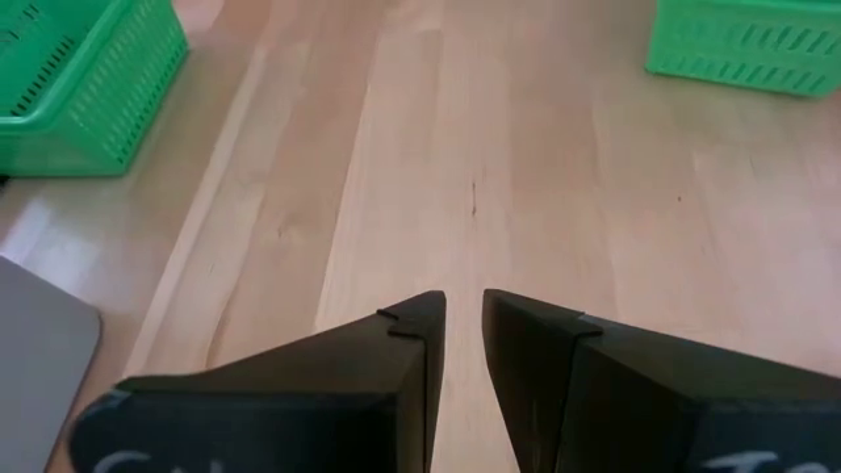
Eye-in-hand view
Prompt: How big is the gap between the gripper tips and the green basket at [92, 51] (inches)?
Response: Approx. 10.6 inches.

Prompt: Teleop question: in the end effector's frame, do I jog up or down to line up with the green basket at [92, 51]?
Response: Up.

